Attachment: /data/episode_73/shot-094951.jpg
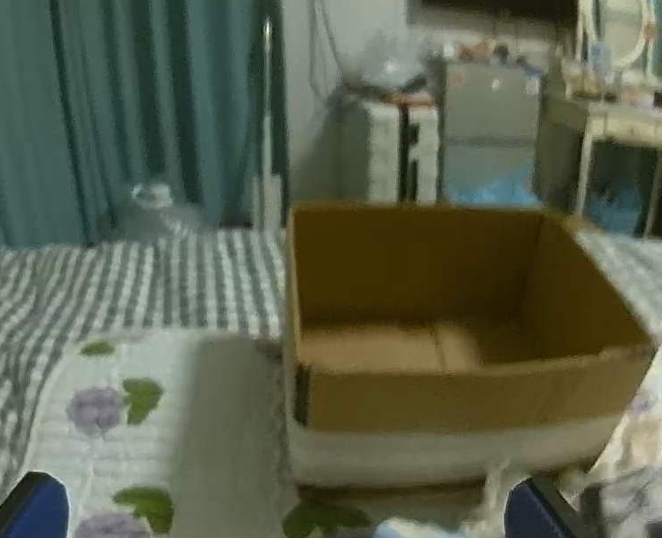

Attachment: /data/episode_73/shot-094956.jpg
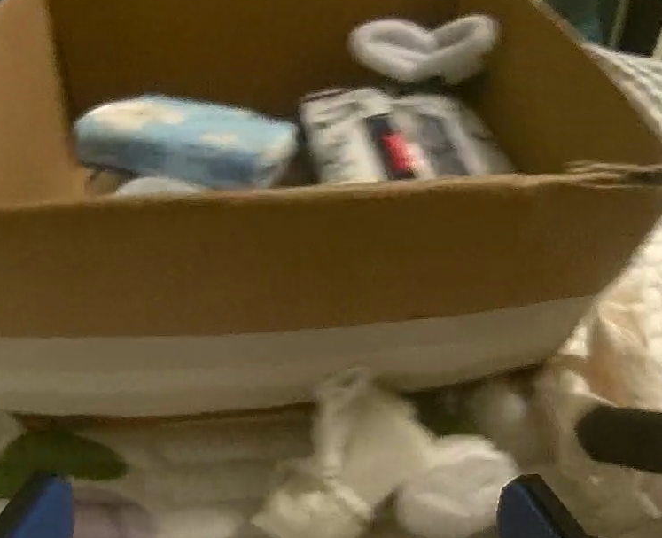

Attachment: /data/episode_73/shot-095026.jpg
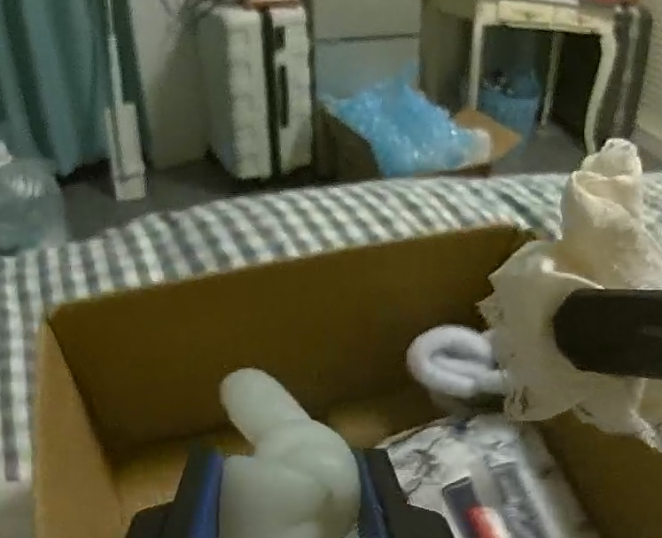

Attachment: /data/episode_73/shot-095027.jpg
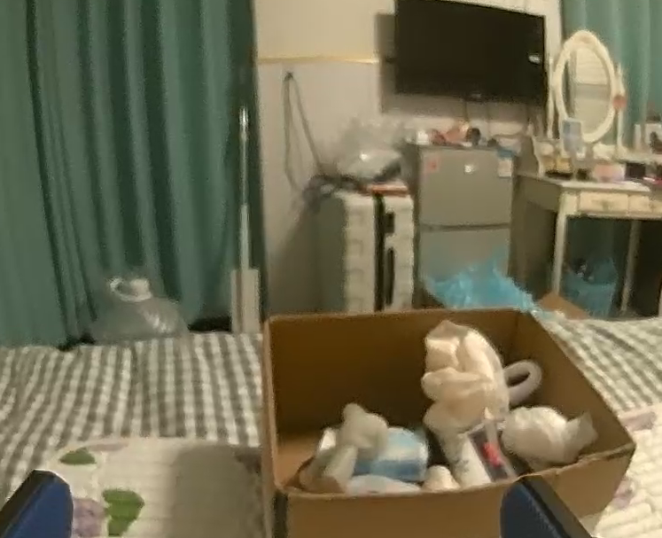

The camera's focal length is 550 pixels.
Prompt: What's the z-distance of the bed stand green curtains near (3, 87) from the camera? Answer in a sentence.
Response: The camera sees the bed stand green curtains near (3, 87) at a depth of 5.3 ft.

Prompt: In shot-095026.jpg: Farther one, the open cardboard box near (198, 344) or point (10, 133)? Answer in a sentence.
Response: Checking the open cardboard box near (198, 344) against point (10, 133), the farther from the camera turns out to be point (10, 133).

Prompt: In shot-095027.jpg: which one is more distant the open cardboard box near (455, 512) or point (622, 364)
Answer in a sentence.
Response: Of the open cardboard box near (455, 512) and point (622, 364), the more distant from the viewpoint is point (622, 364).

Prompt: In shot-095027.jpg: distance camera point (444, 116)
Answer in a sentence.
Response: The camera is separated from point (444, 116) by 7.4 ft.

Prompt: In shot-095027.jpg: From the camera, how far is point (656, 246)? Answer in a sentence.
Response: From the look of it, point (656, 246) is 7.6 ft from the camera.

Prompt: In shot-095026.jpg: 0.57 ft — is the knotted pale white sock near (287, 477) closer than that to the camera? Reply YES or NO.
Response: YES

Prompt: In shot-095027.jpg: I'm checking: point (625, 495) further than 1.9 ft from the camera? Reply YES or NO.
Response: NO

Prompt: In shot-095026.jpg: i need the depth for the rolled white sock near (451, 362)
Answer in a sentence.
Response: The z-distance from the camera to the rolled white sock near (451, 362) is 0.8 ft.

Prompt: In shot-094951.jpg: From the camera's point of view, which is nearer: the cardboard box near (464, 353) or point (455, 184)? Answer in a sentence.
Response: Comparing the cardboard box near (464, 353) and point (455, 184), the smaller distance from the camera belongs to the cardboard box near (464, 353).

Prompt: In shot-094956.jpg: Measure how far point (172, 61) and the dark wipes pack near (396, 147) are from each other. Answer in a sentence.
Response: distance from point (172, 61) to the dark wipes pack near (396, 147) is roughly 0.4 ft

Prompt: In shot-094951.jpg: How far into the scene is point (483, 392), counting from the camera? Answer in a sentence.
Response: Measured from the camera, point (483, 392) is 0.9 ft away.

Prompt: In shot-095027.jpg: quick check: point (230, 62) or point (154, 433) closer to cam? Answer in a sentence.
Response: Of point (230, 62) and point (154, 433), nearest the camera position is point (154, 433).

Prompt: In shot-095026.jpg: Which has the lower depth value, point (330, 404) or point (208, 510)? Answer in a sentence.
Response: Between point (330, 404) and point (208, 510), the one that comes first in depth is point (208, 510).

